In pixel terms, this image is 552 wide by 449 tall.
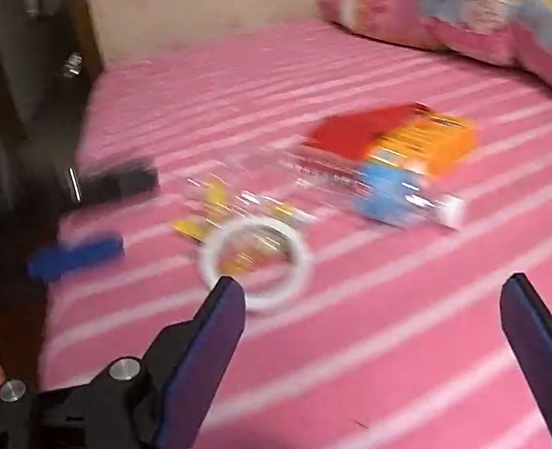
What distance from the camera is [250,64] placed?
107.8 cm

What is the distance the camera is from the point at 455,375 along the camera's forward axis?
0.989 ft

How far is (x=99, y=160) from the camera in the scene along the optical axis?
29.53 inches

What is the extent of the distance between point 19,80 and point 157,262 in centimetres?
319.9

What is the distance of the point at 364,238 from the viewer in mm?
443

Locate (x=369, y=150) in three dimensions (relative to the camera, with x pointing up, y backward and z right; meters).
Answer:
(0.090, -0.507, 0.112)

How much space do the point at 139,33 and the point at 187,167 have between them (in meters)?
1.271

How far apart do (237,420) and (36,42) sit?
4.149 meters

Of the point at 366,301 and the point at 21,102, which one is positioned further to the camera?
the point at 21,102

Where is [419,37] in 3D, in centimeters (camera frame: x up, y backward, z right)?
(44.4, -91.0, 32.9)

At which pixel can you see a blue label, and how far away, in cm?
(392,195), 41.9 cm

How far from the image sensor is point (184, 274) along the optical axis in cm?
44.9

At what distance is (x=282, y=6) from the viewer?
1730 mm

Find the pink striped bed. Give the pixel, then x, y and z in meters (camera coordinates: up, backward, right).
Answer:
(510,251), at (-0.031, -0.372, 0.225)

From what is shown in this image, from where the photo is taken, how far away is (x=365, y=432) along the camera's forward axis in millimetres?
287

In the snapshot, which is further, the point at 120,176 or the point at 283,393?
the point at 283,393

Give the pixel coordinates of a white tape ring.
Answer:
(260,261)

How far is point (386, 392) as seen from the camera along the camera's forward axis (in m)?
0.304

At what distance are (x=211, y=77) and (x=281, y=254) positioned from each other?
2.434 feet

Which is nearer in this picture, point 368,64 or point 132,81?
point 368,64
